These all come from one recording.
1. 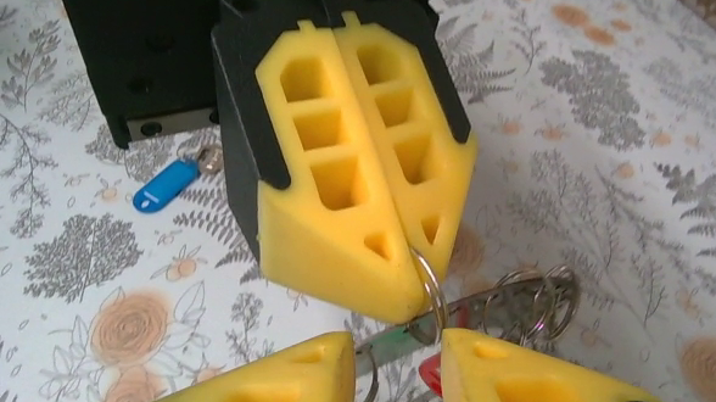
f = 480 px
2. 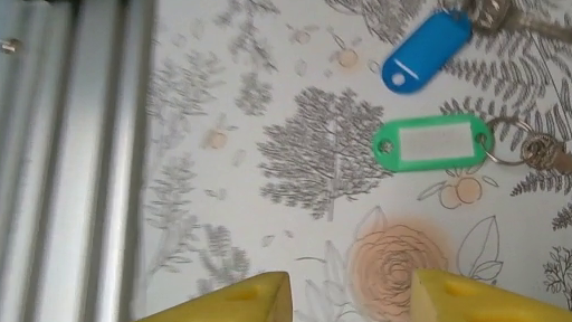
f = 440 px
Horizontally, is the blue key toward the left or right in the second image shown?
right
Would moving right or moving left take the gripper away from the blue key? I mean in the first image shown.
right
